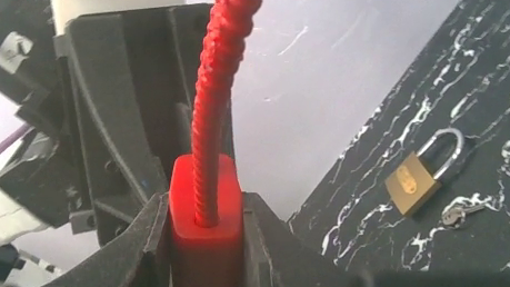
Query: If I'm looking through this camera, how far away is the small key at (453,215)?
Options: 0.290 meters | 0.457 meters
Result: 0.457 meters
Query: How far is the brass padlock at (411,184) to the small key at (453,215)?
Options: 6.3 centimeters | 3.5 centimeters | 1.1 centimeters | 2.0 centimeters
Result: 6.3 centimeters
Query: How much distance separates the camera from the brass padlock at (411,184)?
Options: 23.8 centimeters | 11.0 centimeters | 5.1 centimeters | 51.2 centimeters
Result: 51.2 centimeters
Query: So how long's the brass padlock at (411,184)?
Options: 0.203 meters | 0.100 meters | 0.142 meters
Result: 0.100 meters
